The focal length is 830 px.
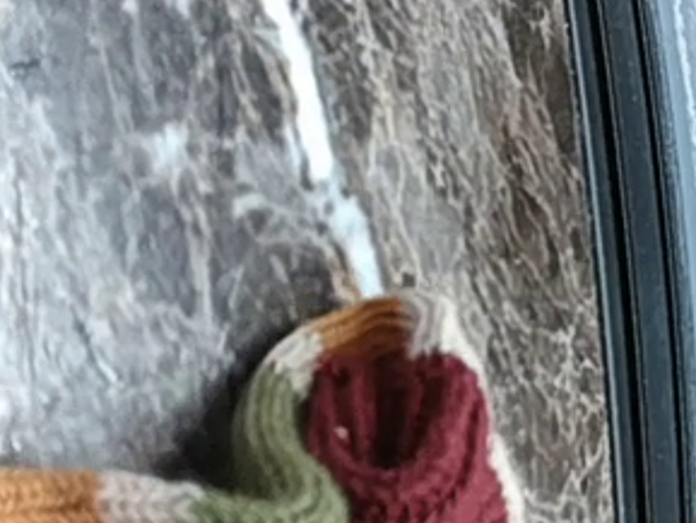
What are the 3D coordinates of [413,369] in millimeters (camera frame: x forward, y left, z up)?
(78, -6, -10)

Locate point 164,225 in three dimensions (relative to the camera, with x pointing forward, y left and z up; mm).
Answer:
(77, 17, 3)

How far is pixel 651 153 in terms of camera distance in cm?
18.3

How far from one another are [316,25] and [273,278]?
31mm

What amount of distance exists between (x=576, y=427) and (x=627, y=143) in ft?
0.217

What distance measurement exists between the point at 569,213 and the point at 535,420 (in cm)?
4.0

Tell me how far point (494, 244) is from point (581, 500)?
0.054 m

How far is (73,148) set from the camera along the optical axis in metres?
0.069

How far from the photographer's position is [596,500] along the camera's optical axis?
0.483 feet

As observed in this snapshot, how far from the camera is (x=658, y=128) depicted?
19.4 cm

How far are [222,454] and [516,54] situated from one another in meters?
0.088

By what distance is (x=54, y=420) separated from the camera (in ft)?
0.215

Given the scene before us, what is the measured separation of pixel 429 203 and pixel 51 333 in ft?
0.195

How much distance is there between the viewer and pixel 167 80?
3.07 inches

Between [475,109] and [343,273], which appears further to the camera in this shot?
[475,109]

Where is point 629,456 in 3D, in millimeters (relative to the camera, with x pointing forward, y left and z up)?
(161, -58, -41)

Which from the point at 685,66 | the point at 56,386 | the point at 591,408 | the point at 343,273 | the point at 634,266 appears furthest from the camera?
the point at 685,66

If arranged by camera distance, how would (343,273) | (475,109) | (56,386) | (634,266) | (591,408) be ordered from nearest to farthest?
(56,386)
(343,273)
(475,109)
(591,408)
(634,266)

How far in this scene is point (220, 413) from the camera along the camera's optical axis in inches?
3.14

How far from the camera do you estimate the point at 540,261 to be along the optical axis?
0.135 m

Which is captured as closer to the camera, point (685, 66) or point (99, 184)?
point (99, 184)

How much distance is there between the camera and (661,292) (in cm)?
18.3

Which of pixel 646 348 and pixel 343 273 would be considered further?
pixel 646 348
